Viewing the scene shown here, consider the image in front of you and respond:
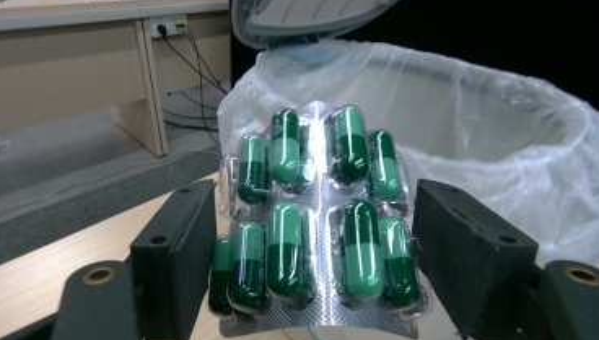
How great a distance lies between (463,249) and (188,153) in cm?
182.8

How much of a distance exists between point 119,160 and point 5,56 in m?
0.656

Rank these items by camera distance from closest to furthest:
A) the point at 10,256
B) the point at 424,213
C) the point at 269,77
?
the point at 424,213
the point at 269,77
the point at 10,256

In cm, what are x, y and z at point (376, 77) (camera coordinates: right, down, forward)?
(7.3, -8.8, 34.1)

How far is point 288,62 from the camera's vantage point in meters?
0.283

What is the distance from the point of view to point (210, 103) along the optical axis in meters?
2.231

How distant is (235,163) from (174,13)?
5.317ft

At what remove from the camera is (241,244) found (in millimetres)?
85

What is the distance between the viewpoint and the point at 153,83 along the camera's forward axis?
155.8 cm

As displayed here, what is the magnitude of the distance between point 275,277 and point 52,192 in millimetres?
1742

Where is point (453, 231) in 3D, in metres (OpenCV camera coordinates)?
(0.034, 0.014, 0.079)

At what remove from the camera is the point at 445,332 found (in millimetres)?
211

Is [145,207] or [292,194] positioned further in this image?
[145,207]

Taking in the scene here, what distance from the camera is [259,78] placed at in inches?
9.55

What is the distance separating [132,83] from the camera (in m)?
1.503

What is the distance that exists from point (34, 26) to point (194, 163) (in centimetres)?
81.6

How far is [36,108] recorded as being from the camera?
128.2cm

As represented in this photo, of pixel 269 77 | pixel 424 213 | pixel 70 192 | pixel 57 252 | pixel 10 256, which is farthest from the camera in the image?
pixel 70 192

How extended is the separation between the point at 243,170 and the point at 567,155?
16.5 centimetres

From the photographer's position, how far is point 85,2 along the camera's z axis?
127.3 centimetres

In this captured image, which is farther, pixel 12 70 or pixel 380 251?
pixel 12 70

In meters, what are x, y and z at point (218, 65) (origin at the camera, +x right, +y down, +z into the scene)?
(-0.404, -0.520, 1.763)

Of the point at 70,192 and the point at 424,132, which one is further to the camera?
the point at 70,192
